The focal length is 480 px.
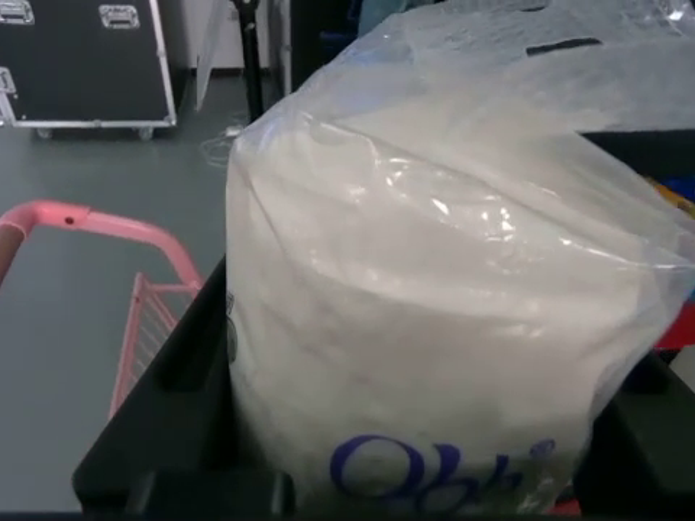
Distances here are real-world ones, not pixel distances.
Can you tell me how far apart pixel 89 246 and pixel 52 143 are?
0.840 meters

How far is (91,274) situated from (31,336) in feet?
0.935

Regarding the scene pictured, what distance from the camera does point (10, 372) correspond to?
1.360m

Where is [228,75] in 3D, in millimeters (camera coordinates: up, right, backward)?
(1113, -721, -2917)

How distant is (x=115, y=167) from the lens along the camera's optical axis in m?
2.194

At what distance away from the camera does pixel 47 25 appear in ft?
6.070

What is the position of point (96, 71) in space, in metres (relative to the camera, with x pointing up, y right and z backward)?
(0.767, -1.020, -1.968)

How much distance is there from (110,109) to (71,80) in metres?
0.172

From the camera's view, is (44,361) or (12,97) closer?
(44,361)

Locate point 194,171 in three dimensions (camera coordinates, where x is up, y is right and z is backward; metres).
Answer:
(0.410, -0.705, -2.231)

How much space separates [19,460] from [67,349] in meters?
0.331

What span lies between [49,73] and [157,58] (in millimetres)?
459

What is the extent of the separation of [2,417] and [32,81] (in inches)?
55.79

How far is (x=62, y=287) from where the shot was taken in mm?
1601

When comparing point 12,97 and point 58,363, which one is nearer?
point 58,363

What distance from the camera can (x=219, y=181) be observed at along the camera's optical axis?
2.178 m

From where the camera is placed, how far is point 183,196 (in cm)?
208.6

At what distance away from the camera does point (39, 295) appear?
1.565 meters

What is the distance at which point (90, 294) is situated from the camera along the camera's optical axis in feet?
5.221

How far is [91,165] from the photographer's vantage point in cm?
218.3
